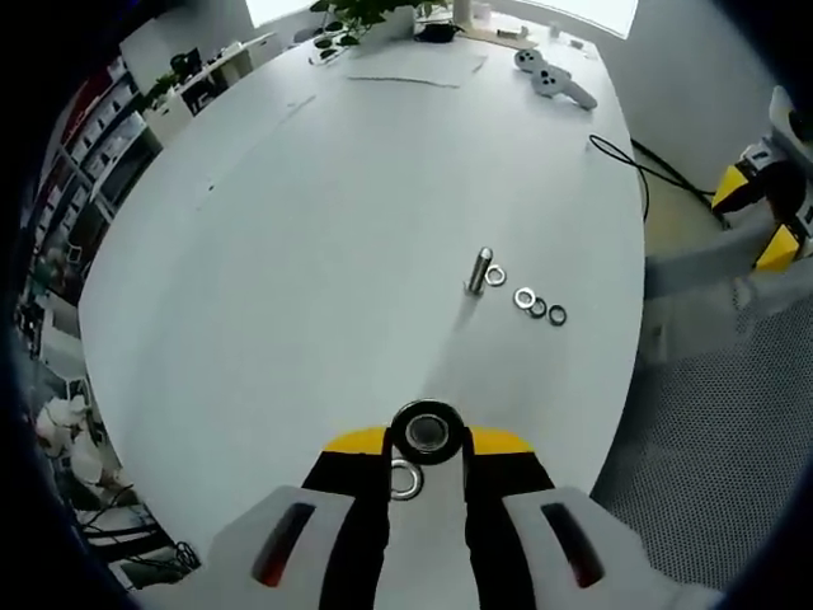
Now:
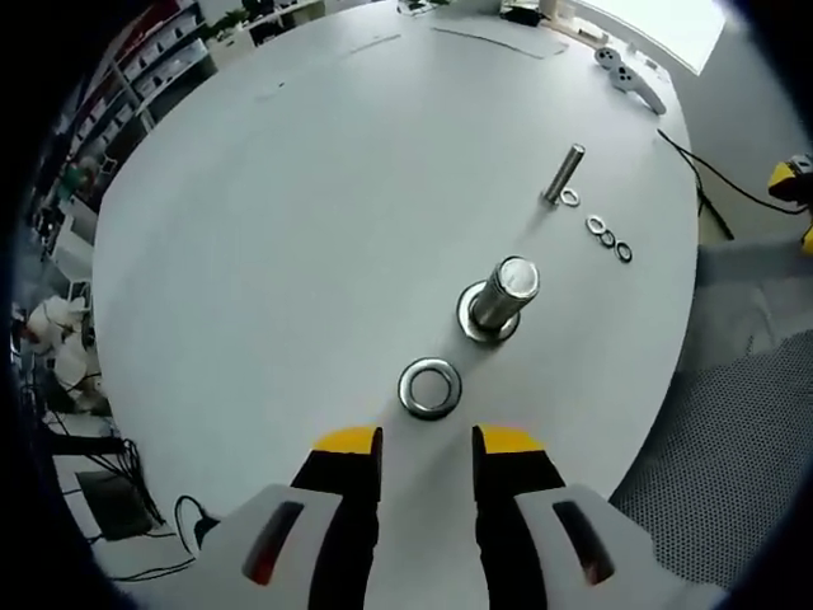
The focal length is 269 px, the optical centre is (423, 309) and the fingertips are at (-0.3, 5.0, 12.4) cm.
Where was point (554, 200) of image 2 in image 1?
[478, 289]
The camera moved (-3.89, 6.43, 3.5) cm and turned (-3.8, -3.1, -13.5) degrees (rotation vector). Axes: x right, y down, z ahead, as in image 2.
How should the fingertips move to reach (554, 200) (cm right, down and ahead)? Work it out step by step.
Match in image 1: (478, 289)
Lens distortion: too large to triangulate
Depth by eye ≈ 17.5 cm
Right of the camera ≈ 10.0 cm
Down from the camera ≈ -8.3 cm
From the fingertips = (right, down, depth) - fingertips = (10.0, -8.3, 17.5) - (-0.3, 5.0, 12.4) = (10.3, -13.3, 5.1) cm
Between the fingers? no
